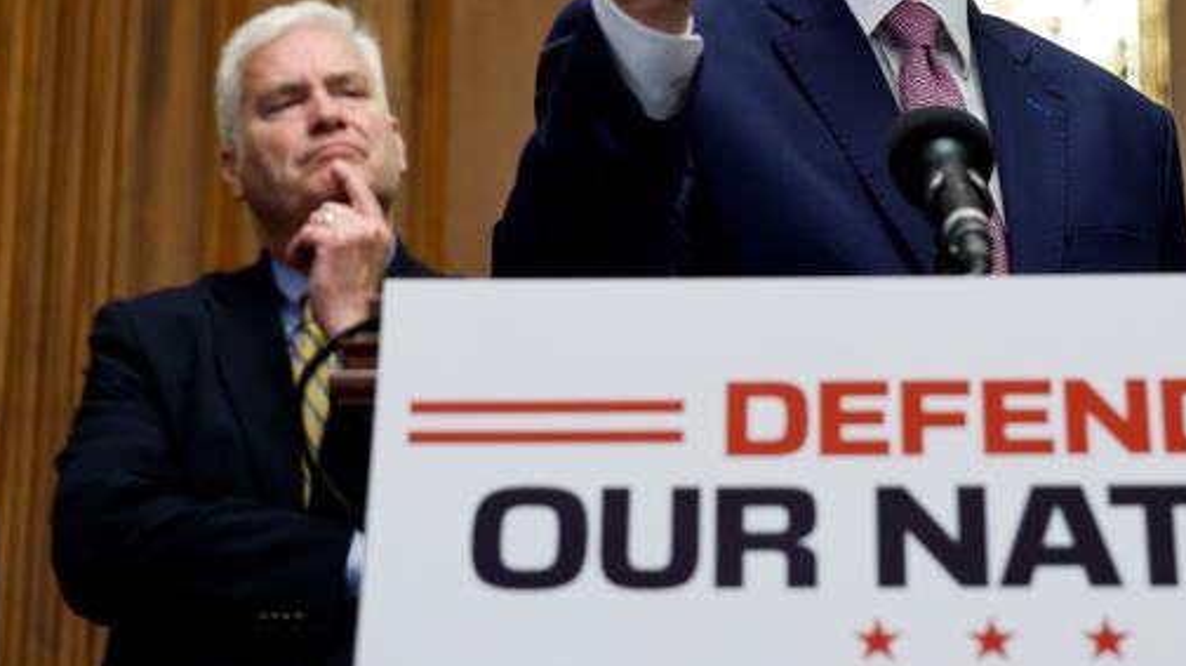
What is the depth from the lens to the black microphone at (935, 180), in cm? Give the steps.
Opposite edges: (941, 105), (943, 272)
Physical size across the line of sight ≈ 10.8 cm
Size in pixels = sqrt((943 - 941)^2 + (272 - 105)^2) = 167 px
Focal length ≈ 2620 px
Distance = focal length * physical size / size in pixels = 2620 * 10.8 / 167 = 169.4 cm
